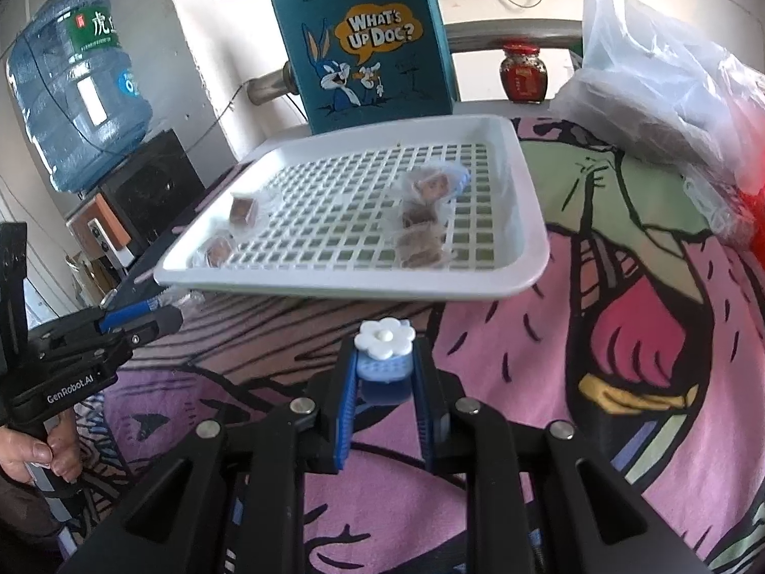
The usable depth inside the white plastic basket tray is 1.1 inches.
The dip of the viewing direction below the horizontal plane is 45°.
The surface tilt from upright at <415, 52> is 5°.
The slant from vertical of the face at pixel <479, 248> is 87°.
